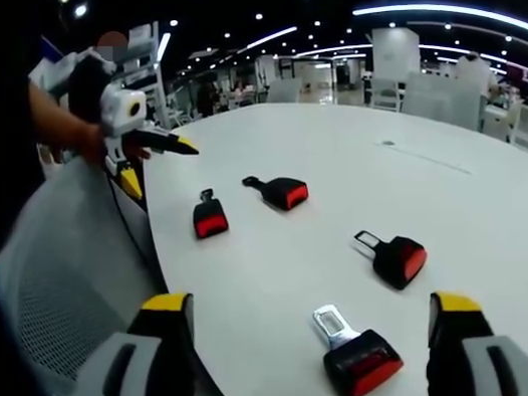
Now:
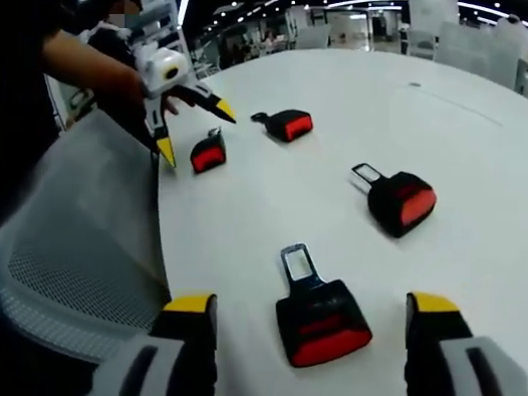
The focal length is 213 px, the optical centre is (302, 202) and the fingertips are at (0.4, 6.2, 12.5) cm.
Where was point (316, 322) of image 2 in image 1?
[362, 363]
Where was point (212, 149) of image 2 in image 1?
[214, 216]
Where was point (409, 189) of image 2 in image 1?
[407, 251]
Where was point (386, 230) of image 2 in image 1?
[392, 285]
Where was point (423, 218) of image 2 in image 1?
[419, 271]
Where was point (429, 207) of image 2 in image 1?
[422, 262]
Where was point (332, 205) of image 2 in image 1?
[343, 269]
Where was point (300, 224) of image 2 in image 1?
[317, 288]
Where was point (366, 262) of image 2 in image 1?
[382, 312]
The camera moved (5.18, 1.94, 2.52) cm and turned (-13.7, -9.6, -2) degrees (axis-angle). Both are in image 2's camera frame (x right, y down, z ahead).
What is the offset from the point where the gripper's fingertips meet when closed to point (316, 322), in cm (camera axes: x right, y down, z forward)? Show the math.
In image 1: (362, 363)
Lens distortion: too large to triangulate
Depth by eye ≈ 10.3 cm
Right of the camera ≈ 0.8 cm
Down from the camera ≈ 6.6 cm
From the fingertips = (right, down, depth) − fingertips = (0.8, 6.6, 10.3) − (0.4, 6.2, 12.5) = (0.4, 0.4, -2.2) cm
Between the fingers? yes
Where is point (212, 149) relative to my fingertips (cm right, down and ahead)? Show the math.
In image 1: (214, 216)
Lens distortion: too large to triangulate
Depth by eye ≈ 26.8 cm
Right of the camera ≈ -12.4 cm
Down from the camera ≈ -7.4 cm
From the fingertips = (right, down, depth) − fingertips = (-12.4, -7.4, 26.8) − (0.4, 6.2, 12.5) = (-12.8, -13.6, 14.3) cm
Between the fingers? no
